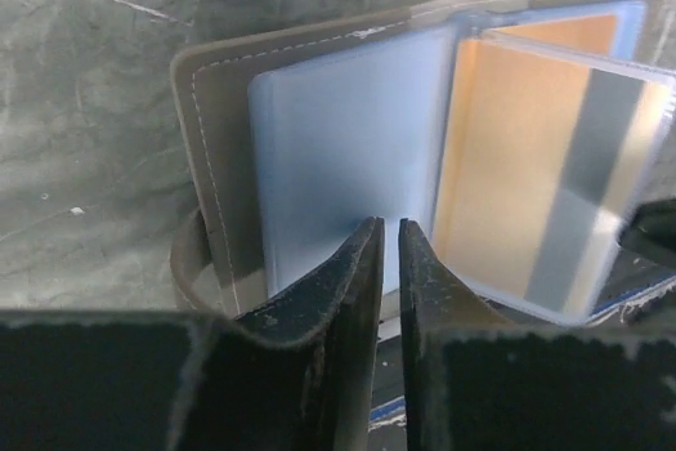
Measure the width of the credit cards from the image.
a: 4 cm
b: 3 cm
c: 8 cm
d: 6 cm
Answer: d: 6 cm
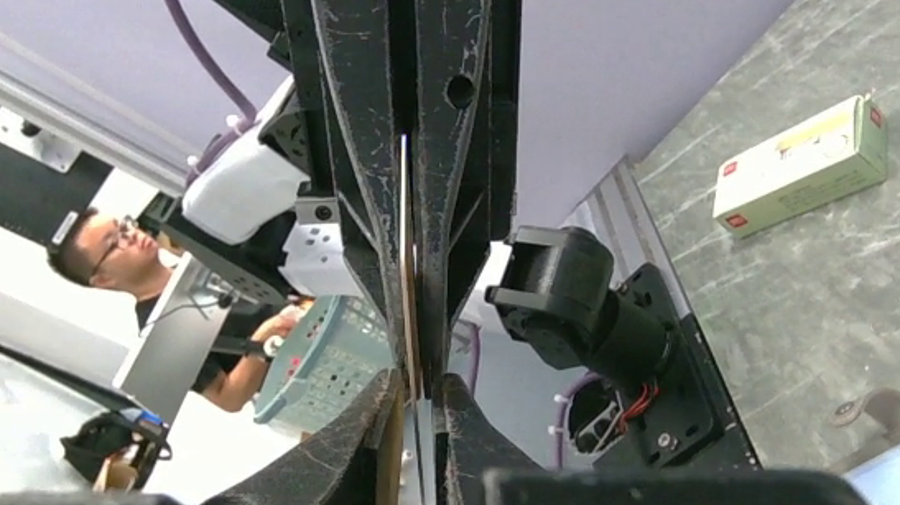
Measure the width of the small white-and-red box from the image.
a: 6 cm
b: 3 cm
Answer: a: 6 cm
